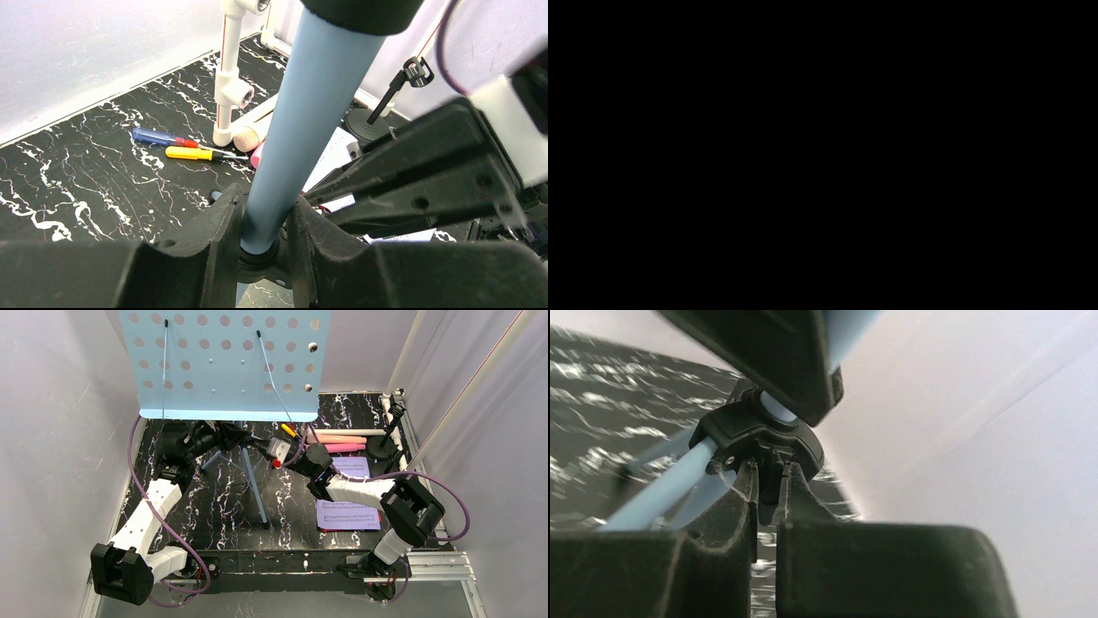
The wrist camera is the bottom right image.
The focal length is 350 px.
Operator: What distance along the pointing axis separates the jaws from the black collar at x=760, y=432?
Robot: Still 9 mm.
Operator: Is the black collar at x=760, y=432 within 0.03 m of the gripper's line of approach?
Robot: Yes.
